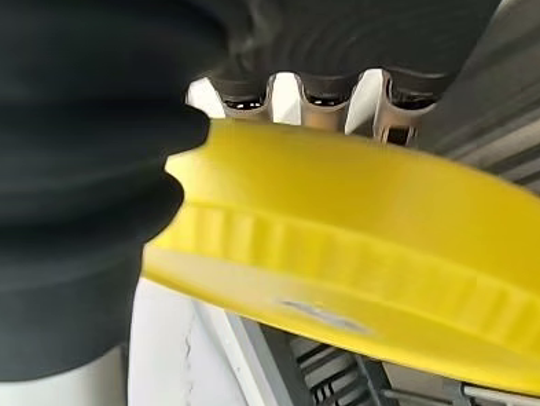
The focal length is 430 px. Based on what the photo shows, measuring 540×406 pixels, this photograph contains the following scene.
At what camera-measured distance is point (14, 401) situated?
66 mm

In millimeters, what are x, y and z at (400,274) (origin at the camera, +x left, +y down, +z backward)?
(-30, 16, -96)

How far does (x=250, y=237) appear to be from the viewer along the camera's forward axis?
10.3cm

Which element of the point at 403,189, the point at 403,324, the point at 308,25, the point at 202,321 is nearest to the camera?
the point at 308,25

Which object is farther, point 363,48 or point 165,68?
point 363,48

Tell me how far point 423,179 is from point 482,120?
11.0 cm

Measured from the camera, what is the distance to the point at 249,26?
7.1 cm

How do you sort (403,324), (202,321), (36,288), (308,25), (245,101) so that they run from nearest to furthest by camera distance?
(36,288) < (308,25) < (245,101) < (403,324) < (202,321)

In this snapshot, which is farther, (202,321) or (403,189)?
(202,321)

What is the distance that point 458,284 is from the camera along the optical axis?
3.79 inches

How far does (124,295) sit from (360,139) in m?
0.065

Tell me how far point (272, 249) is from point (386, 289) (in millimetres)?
28

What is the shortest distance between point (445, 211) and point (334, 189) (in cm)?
2.6

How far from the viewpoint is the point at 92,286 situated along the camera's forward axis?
62mm

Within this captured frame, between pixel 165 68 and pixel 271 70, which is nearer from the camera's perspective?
pixel 165 68

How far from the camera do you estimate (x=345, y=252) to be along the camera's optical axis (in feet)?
0.319

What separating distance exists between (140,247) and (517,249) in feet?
0.277

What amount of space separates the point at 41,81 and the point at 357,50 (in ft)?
0.189

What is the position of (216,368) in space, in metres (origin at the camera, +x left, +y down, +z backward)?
(0.056, 0.173, -0.437)

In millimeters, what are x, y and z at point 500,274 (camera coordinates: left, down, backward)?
(-53, 16, -97)

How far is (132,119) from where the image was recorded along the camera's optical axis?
55 millimetres

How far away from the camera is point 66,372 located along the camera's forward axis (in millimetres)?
66

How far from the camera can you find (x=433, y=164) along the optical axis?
0.332 feet
